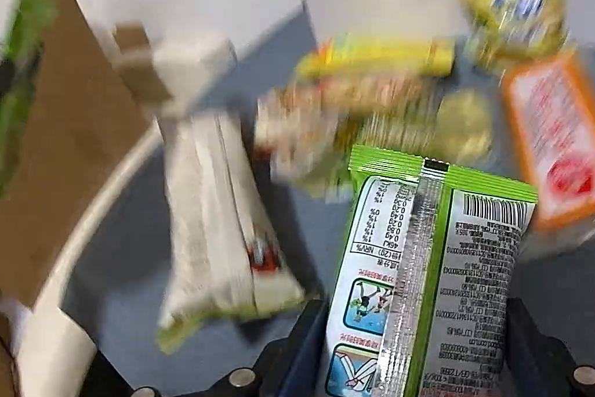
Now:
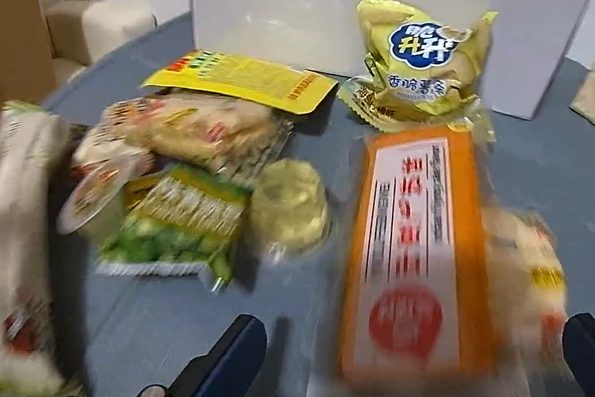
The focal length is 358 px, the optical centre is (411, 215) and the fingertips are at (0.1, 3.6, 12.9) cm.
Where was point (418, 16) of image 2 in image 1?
out of view
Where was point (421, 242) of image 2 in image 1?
[567, 129]
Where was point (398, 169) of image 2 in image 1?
[533, 87]
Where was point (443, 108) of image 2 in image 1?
[545, 47]
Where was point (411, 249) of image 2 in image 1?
[562, 134]
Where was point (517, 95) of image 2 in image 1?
[593, 29]
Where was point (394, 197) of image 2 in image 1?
[537, 107]
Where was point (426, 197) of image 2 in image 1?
[560, 101]
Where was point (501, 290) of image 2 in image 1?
out of view
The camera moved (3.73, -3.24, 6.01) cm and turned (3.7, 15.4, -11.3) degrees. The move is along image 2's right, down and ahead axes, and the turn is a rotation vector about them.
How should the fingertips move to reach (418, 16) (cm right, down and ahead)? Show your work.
Same point in image 1: out of view, so can't triangulate
Estimated depth ≈ 19.6 cm
Right of the camera ≈ 0.5 cm
Down from the camera ≈ -12.2 cm
Offset = (right, down, depth) - fingertips = (0.5, -12.2, 19.6) - (0.1, 3.6, 12.9) = (0.4, -15.8, 6.7) cm
If I closed now, would that point be between the fingertips? no
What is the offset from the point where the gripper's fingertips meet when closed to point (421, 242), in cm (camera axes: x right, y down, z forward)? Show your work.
Same point in image 1: (567, 129)
Lens distortion: too large to triangulate
Estimated depth ≈ 13.6 cm
Right of the camera = (x - centre x) × depth / focal length = (421 - 411) × 13.6 / 358 = 0.4 cm
Down from the camera = (y - centre y) × depth / focal length = (242 - 215) × 13.6 / 358 = 1.0 cm
Offset = (right, down, depth) - fingertips = (0.4, 1.0, 13.6) - (0.1, 3.6, 12.9) = (0.3, -2.6, 0.7) cm
If I closed now, would that point be between the fingertips? no
